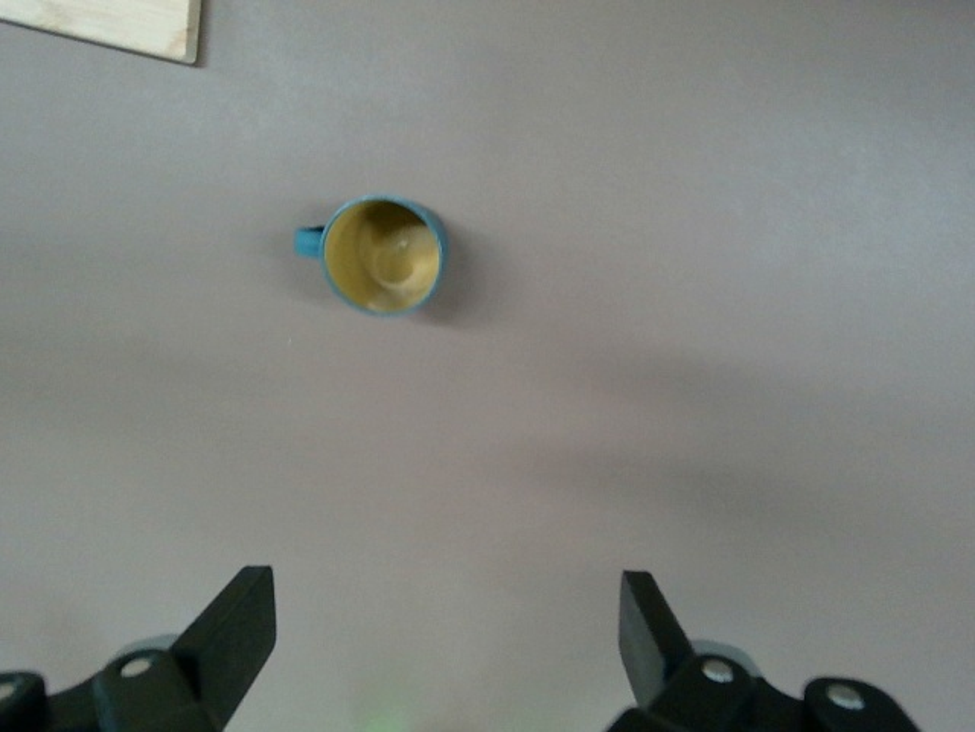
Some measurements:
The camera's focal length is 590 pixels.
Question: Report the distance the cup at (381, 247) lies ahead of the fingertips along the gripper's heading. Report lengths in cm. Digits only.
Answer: 34.5

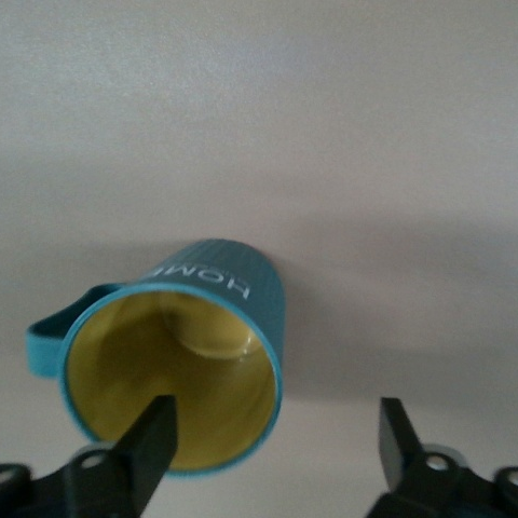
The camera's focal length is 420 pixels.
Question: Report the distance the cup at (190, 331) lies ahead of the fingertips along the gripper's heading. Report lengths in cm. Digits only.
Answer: 8.9

